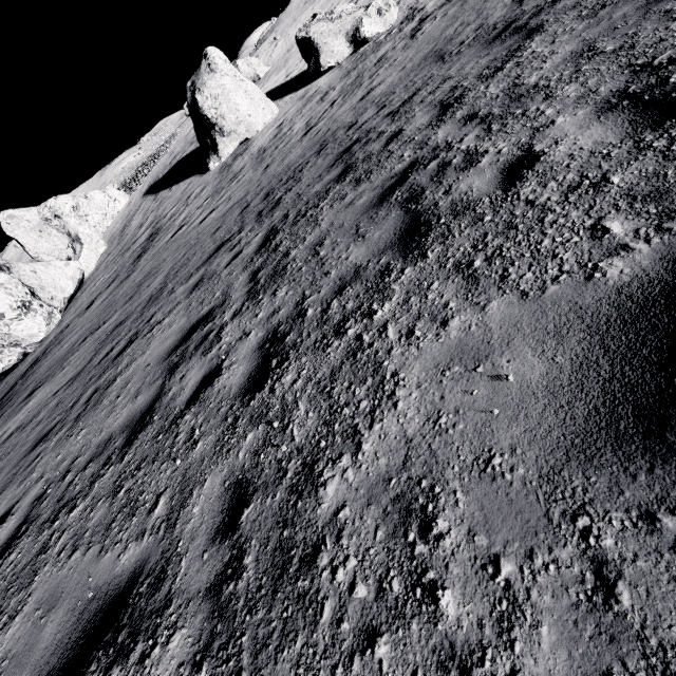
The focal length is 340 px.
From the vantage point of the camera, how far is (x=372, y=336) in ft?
9.38

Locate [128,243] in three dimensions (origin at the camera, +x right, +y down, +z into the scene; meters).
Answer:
(-15.47, -6.97, 24.94)

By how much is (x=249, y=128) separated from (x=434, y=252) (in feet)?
74.1

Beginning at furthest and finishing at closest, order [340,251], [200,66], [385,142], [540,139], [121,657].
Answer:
1. [200,66]
2. [385,142]
3. [340,251]
4. [540,139]
5. [121,657]

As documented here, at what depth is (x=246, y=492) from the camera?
8.18ft

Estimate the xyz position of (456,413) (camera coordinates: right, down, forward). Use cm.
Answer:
(68, 43, 194)

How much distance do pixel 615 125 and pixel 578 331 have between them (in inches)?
91.9

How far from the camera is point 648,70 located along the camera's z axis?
10.5 feet

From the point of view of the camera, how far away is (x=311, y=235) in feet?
18.2

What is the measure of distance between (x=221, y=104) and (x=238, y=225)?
15509mm

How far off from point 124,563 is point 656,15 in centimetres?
777

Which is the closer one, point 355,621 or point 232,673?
point 355,621

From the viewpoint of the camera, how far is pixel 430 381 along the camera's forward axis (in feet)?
7.20

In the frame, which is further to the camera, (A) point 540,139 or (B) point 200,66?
(B) point 200,66

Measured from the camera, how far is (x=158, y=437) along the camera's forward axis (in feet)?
12.7

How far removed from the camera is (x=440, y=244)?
3.18 meters

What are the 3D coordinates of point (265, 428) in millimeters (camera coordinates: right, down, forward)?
(-614, 767, 2869)

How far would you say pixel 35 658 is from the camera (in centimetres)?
262

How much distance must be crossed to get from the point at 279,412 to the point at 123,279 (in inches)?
687

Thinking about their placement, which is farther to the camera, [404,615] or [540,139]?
[540,139]

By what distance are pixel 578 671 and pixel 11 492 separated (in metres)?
7.75

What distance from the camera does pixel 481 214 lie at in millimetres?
3135

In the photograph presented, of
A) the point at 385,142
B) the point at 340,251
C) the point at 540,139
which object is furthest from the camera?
the point at 385,142
